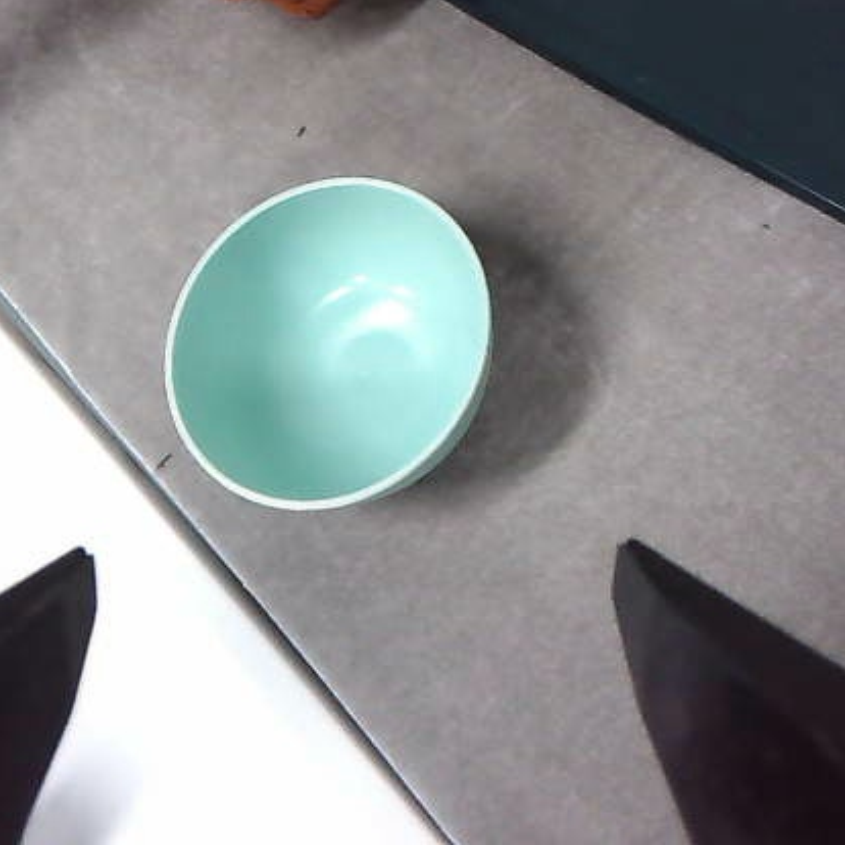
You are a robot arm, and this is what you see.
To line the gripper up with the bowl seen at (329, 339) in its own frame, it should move 1.1 cm left and 5.7 cm down.
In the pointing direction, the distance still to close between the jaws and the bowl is 24.3 cm.
